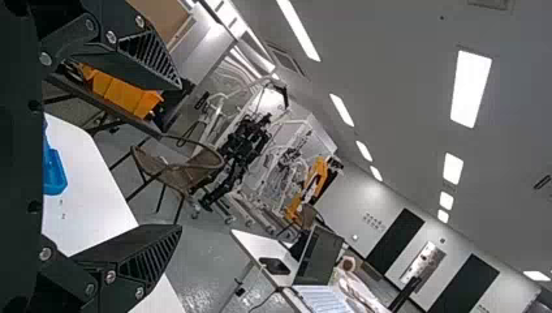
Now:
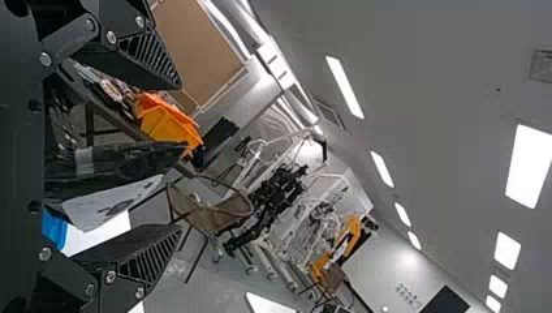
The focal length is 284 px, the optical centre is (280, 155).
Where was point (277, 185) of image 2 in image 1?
[244, 137]
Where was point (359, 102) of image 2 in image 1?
[315, 44]
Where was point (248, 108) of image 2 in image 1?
[201, 63]
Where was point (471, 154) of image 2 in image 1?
[421, 84]
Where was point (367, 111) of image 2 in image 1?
[323, 54]
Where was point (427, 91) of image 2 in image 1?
[378, 26]
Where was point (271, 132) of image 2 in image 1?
[228, 85]
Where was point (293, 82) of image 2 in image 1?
[245, 30]
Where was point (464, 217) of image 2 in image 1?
[417, 144]
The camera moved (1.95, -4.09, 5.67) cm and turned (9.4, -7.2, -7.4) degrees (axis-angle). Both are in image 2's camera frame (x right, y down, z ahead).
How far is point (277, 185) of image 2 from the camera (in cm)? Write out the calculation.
In image 1: (244, 137)
Lens distortion: small
With the camera's turn undone = (244, 137) rotated by (-9.4, 7.2, 7.4) degrees = (279, 181)
Parallax in y = 181 - 185 = -4 px, too small to triangulate
Depth ~ 340.5 cm
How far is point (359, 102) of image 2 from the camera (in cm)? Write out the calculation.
In image 1: (315, 44)
Lens distortion: small
With the camera's turn undone = (315, 44) rotated by (-9.4, 7.2, 7.4) degrees = (360, 100)
Parallax in y = 100 - 102 = -2 px, too small to triangulate
Depth ~ 433.1 cm
